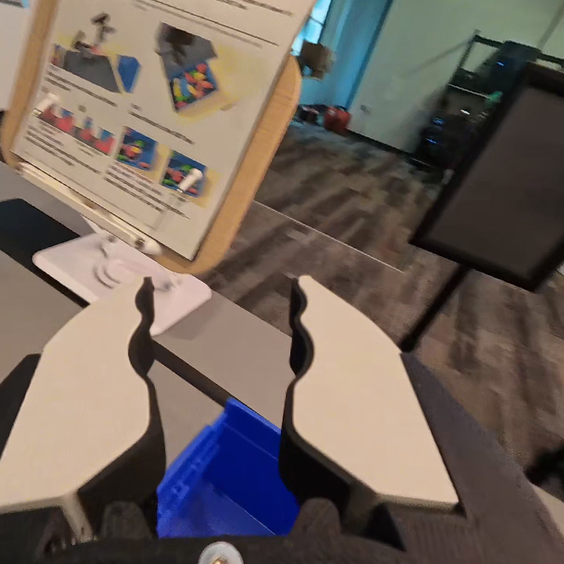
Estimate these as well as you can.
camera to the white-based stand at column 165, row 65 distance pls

About 38.0 centimeters.

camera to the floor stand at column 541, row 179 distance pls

About 70.4 centimeters.

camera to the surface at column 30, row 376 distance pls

About 7.7 centimeters.

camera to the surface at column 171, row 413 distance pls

About 38.8 centimeters.

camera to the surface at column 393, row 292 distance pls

About 249.7 centimeters.

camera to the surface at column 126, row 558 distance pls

About 4.7 centimeters.

